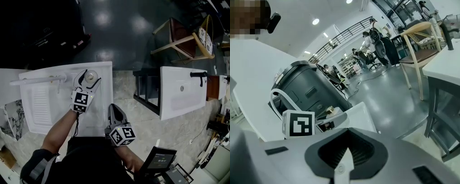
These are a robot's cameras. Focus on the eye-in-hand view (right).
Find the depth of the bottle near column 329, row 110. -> Close to 244 millimetres.
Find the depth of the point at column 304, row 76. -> Close to 600 millimetres.
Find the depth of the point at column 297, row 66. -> Close to 567 millimetres.
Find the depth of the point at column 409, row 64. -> Close to 486 millimetres.
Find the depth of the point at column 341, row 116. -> Close to 221 millimetres.
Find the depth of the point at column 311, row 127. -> Close to 146 millimetres.
